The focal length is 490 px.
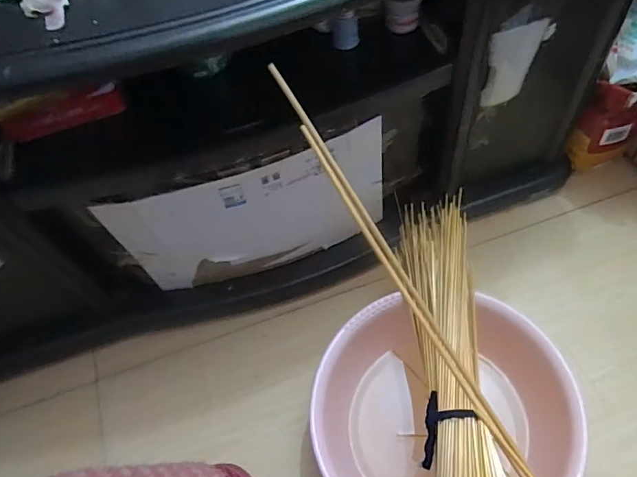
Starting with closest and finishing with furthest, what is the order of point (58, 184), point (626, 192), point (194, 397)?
point (58, 184)
point (194, 397)
point (626, 192)

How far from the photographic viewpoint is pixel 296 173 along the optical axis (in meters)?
0.702

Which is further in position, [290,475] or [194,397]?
[194,397]

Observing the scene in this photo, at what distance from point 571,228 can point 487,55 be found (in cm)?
41.3

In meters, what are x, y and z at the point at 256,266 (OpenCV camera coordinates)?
(-0.101, 0.049, 0.826)

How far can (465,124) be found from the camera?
74.4 centimetres

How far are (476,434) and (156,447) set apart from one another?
0.501 m

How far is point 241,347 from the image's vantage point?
2.837 feet

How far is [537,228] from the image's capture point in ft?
2.969

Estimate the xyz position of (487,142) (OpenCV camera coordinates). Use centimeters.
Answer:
(28.1, -15.8, 81.1)

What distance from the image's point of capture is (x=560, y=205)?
0.922m

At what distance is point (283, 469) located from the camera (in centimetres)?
74.9

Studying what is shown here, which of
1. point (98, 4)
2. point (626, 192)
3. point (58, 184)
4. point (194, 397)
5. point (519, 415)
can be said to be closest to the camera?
point (98, 4)

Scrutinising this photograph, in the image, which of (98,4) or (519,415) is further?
(519,415)

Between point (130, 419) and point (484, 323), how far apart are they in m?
0.610

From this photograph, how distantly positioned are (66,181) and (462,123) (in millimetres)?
555

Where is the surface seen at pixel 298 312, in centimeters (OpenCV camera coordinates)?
(-3.3, 13.2, 86.2)

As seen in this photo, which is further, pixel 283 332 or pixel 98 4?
pixel 283 332

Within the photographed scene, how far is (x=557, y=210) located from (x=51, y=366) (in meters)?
0.978

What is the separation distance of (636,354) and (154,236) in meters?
0.789

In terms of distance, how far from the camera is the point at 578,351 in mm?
797

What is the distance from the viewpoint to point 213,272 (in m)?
0.827

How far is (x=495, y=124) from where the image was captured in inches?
30.91
